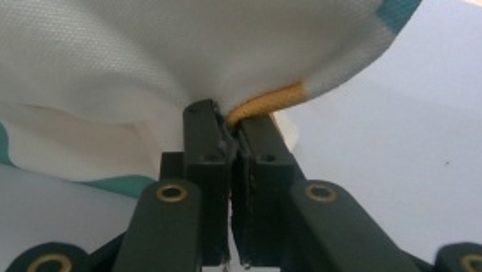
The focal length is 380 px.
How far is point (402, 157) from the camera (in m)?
0.22
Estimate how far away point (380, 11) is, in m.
0.08
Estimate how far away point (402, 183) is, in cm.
21.3
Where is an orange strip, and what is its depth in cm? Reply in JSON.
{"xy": [265, 100], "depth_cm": 10.0}
